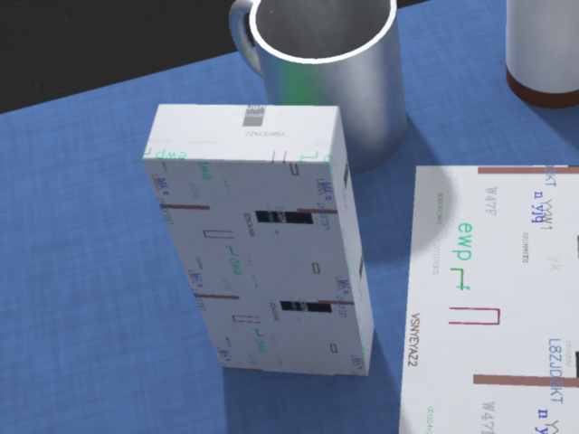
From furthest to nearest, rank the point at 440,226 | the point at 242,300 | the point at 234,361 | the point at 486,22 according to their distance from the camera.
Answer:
the point at 486,22 > the point at 440,226 > the point at 234,361 > the point at 242,300

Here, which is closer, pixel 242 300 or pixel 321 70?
pixel 242 300

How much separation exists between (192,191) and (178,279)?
18.6 cm

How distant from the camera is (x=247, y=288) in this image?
564mm

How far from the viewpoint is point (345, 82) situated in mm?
646

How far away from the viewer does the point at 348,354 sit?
0.603 metres

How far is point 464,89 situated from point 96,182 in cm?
25.8

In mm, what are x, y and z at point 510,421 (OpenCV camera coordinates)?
(119, 110, 591)

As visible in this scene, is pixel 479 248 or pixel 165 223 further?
pixel 165 223

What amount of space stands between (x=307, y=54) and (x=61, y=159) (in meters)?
0.185

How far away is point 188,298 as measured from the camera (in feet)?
2.205

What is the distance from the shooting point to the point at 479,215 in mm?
678

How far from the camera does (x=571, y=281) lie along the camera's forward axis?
63.9cm

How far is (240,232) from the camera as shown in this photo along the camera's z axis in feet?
1.724

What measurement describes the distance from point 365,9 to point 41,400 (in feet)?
1.032

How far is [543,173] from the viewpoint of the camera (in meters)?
0.691

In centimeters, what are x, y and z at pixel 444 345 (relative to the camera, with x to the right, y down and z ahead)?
(8.9, 7.4, 62.6)

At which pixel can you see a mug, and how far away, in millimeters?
(334, 80), 643 millimeters
